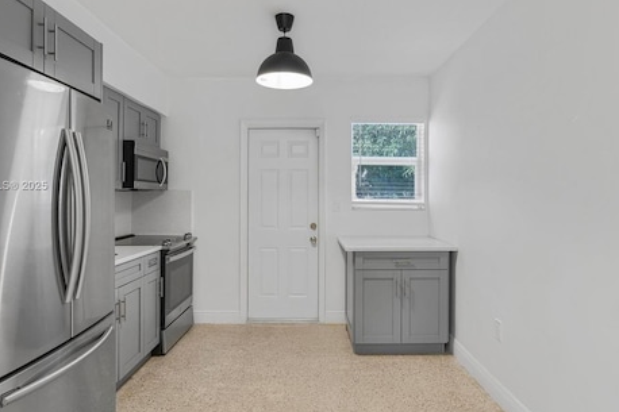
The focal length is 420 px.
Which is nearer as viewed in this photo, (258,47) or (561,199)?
(561,199)

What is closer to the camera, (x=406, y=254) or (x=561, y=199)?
(x=561, y=199)

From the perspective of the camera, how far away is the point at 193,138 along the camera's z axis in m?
4.34

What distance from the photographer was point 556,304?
2081 millimetres

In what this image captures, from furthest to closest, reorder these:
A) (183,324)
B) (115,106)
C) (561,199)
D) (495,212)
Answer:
(183,324)
(115,106)
(495,212)
(561,199)

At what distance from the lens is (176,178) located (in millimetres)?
4357

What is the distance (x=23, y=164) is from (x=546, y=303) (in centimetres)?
242

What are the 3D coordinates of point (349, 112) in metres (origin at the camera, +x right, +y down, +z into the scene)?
(0.41, -0.98, 4.32)

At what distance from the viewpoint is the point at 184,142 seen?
4.34 metres

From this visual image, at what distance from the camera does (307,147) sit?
14.3 feet

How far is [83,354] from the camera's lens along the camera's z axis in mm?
1874

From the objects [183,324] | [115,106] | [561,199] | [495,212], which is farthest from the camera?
[183,324]

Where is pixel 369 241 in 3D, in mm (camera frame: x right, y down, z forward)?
(565, 326, 3966)

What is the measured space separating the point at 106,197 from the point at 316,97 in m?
2.71

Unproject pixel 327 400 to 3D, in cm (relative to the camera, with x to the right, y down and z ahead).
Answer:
(12, 126, 279)

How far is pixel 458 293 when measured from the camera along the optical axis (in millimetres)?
3466

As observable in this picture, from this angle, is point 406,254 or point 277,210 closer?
point 406,254

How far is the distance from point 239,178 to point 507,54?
8.94 feet

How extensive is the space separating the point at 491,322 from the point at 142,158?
2.99 meters

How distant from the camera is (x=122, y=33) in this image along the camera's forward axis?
3.10 m

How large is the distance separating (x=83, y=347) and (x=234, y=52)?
2572mm

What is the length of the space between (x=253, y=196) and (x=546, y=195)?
2877 mm

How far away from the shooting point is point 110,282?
2.16 meters
